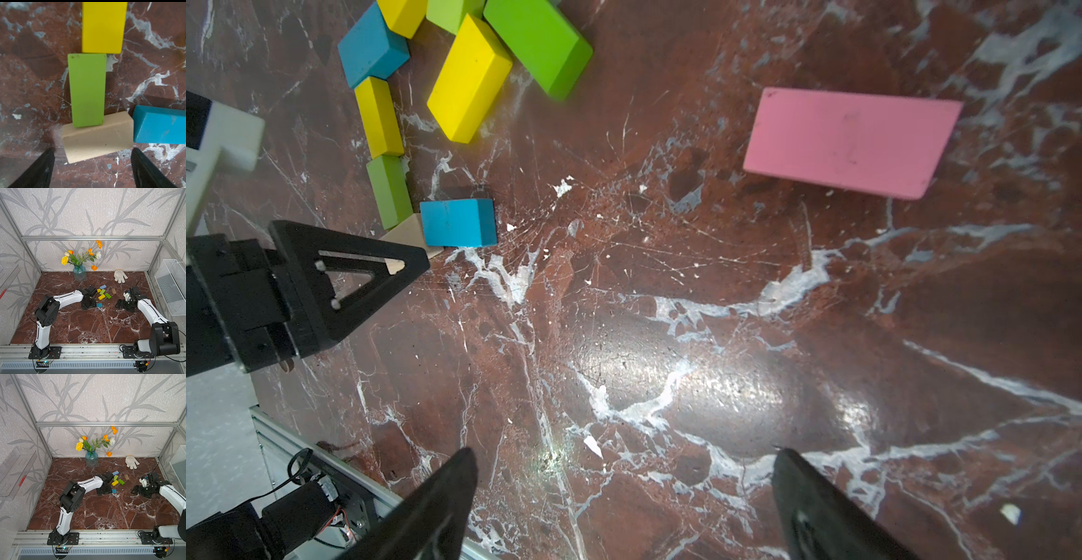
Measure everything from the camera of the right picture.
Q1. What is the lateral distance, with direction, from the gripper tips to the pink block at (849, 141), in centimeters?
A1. 8.0 centimeters right.

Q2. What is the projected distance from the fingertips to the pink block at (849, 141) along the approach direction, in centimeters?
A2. 6.0 centimeters.

